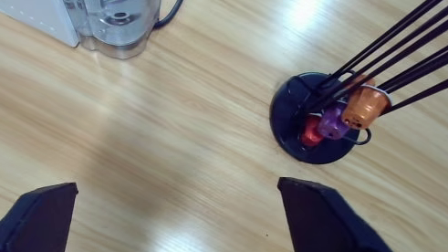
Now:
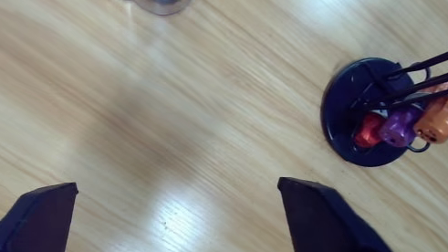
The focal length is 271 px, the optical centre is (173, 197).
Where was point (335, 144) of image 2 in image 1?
[287, 148]
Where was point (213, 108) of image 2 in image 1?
[176, 129]
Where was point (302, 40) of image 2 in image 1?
[244, 66]
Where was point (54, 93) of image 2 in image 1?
[36, 131]
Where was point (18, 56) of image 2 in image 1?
[4, 103]
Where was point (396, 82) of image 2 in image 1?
[329, 88]
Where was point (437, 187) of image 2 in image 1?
[391, 176]
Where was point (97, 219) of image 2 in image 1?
[81, 238]
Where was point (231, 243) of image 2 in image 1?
[209, 247]
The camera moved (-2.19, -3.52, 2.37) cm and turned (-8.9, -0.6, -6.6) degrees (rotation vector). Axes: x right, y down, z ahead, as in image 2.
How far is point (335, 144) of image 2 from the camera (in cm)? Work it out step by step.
Match in image 1: (287, 148)
Lens distortion: small
Corrected for the turn = (287, 148) rotated by (8.9, 0.6, 6.6) degrees = (302, 117)
Disparity in x = 302 - 335 = -33 px
Pixels from centre = 302 - 173 = 129 px
Depth = (focal length * move right - pixels from centre * move ahead) / disparity = (271 * (-2.19) - 129 * 2.37) / (-33) = (-593.49 - 305.73) / (-33) = -899.22 / (-33) = 27.2 cm
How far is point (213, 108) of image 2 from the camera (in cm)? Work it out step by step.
Match in image 1: (176, 129)
Lens distortion: small
Corrected for the turn = (176, 129) rotated by (8.9, 0.6, 6.6) degrees = (190, 83)
Disparity in y = 83 - 108 = -25 px
Pixels from centre = 83 - 197 = -114 px
Depth = (focal length * move down - pixels from centre * move ahead) / disparity = (271 * (-3.52) - (-114) * 2.37) / (-25) = (-953.92 - (-270.18)) / (-25) = -683.74 / (-25) = 27.3 cm
